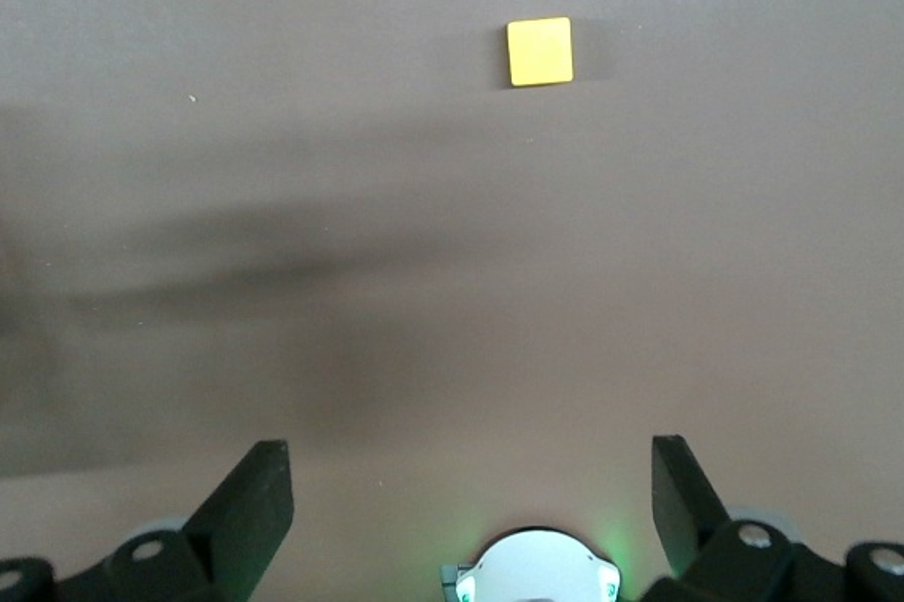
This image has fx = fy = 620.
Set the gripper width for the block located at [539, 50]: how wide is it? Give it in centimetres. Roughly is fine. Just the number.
5
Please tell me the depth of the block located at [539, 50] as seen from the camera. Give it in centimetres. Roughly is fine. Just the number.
49
